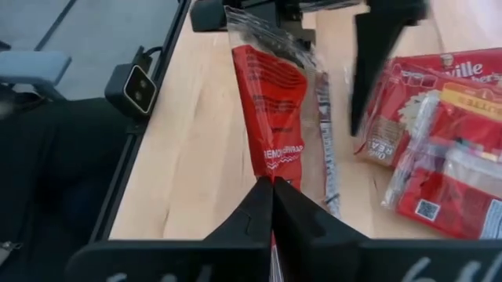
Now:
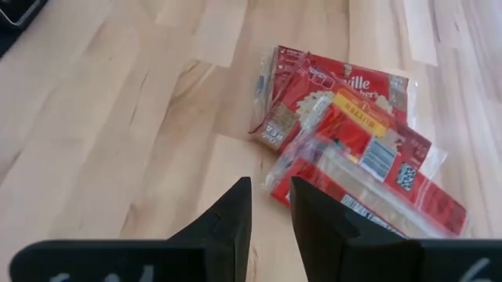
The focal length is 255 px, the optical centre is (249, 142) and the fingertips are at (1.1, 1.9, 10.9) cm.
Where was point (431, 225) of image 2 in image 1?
out of view
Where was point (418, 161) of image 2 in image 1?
out of view
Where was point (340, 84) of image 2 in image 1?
[444, 79]
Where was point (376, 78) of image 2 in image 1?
[489, 58]
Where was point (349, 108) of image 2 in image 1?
[465, 101]
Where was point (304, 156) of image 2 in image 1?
[423, 165]
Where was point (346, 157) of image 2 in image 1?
[480, 157]
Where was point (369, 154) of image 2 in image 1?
out of view
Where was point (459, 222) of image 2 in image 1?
out of view
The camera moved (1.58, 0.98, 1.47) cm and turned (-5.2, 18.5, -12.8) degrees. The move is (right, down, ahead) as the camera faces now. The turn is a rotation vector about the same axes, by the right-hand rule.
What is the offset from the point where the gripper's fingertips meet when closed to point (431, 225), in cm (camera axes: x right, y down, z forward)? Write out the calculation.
In image 1: out of view, so can't triangulate
Depth by eye ≈ 21.8 cm
Right of the camera ≈ 15.8 cm
Down from the camera ≈ 7.3 cm
From the fingertips = (right, down, depth) - fingertips = (15.8, 7.3, 21.8) - (1.1, 1.9, 10.9) = (14.7, 5.4, 10.9) cm
Would the fingertips close on that exact spot? no
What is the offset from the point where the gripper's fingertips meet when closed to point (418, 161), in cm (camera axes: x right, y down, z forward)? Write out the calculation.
In image 1: out of view, so can't triangulate
Depth by eye ≈ 24.2 cm
Right of the camera ≈ 16.2 cm
Down from the camera ≈ 1.9 cm
From the fingertips = (right, down, depth) - fingertips = (16.2, 1.9, 24.2) - (1.1, 1.9, 10.9) = (15.1, 0.0, 13.3) cm
Would the fingertips close on that exact spot? no
